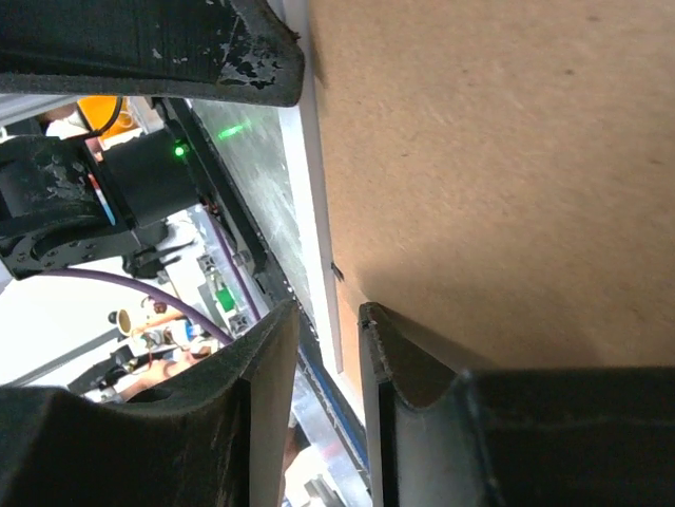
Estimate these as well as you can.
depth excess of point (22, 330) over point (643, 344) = 239.8 centimetres.
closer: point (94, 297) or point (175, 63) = Point (175, 63).
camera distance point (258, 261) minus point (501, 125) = 27.2 centimetres.
